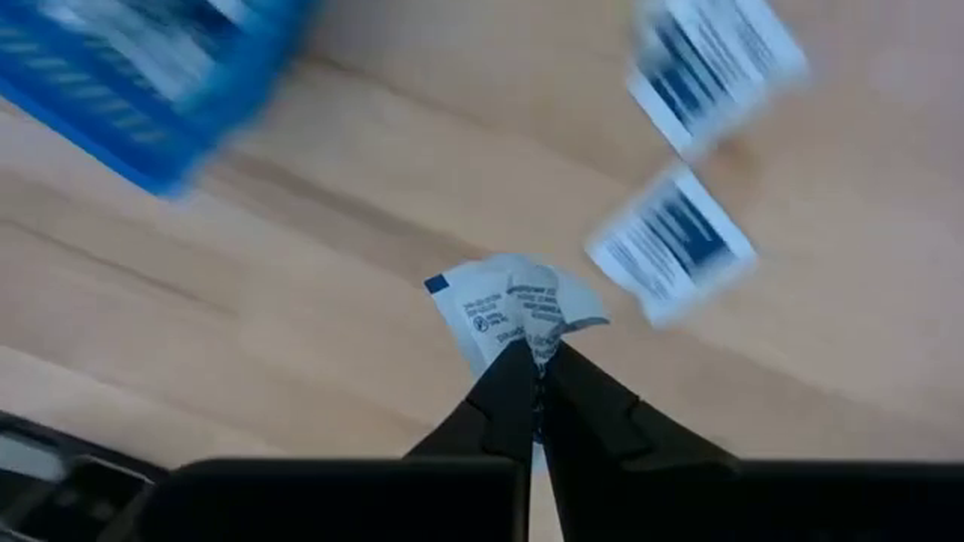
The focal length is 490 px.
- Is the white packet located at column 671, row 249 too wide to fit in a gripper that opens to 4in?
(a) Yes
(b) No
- b
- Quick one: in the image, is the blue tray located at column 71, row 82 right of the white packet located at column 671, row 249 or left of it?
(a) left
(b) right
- a
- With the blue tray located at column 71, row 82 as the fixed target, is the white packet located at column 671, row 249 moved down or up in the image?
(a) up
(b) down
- a
